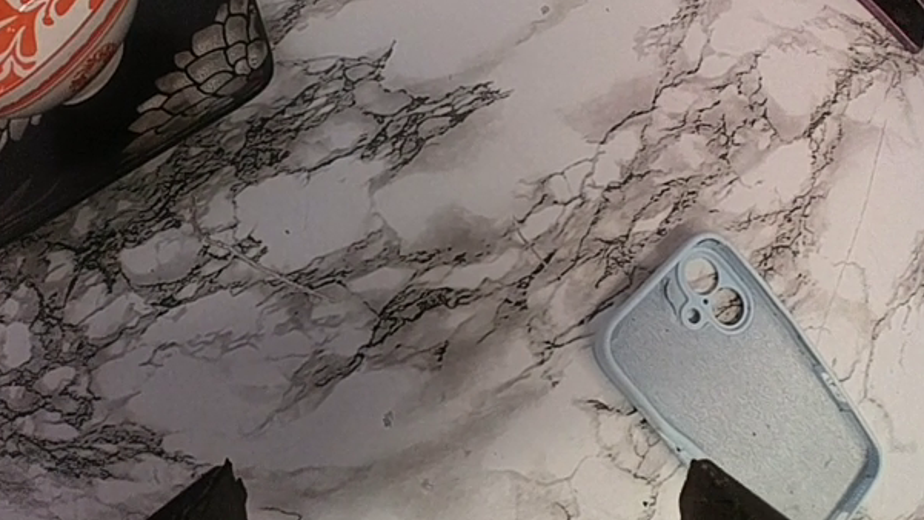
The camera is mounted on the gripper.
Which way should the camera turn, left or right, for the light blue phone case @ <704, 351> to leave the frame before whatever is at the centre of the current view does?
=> Left
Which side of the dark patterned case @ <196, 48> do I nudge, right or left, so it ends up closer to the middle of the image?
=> Left
